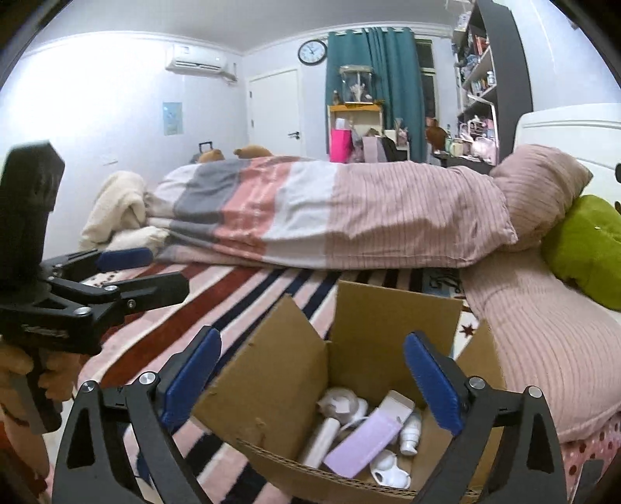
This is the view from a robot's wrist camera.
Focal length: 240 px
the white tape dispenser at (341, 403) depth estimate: 24.6cm
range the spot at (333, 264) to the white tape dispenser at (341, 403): 34.5cm
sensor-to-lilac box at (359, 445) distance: 19.2cm
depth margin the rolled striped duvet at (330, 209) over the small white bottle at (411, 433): 35.8cm
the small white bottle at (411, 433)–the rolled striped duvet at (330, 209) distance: 48.6cm
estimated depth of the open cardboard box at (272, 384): 18.0cm
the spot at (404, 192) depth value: 50.6cm
